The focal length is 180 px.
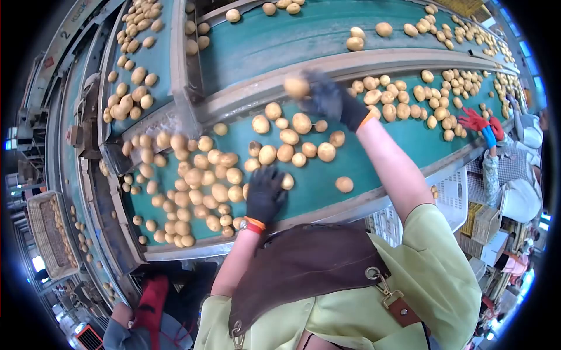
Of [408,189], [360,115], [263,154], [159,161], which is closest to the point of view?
[408,189]

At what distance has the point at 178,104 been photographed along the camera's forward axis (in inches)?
16.51

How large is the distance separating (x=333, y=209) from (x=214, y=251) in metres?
0.45

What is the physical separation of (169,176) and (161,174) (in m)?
0.04

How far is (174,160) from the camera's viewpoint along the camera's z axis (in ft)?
2.04

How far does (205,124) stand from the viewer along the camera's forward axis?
1.818ft

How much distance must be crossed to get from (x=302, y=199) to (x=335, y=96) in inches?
14.86

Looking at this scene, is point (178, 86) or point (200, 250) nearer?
point (178, 86)

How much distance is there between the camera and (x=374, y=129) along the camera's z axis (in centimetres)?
33.8

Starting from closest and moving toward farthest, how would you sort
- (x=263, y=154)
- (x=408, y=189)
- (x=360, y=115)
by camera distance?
(x=408, y=189)
(x=360, y=115)
(x=263, y=154)

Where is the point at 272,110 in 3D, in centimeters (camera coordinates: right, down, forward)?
(-2.4, -18.5, 53.7)

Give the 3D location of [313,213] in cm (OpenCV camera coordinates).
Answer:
(10.9, 14.4, 58.4)

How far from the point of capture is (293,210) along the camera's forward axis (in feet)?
2.05

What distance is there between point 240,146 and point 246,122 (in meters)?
0.09

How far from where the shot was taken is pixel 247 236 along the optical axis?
0.46 meters

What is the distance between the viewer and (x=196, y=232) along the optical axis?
0.63 metres

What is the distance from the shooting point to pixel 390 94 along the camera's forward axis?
49.8cm

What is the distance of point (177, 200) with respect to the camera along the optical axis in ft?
1.93

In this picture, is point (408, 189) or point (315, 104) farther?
point (315, 104)

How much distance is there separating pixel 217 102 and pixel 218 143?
164 mm

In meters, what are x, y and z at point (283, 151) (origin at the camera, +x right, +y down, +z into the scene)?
(0.009, -0.057, 0.546)

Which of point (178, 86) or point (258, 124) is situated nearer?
point (178, 86)

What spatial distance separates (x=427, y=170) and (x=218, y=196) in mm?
777
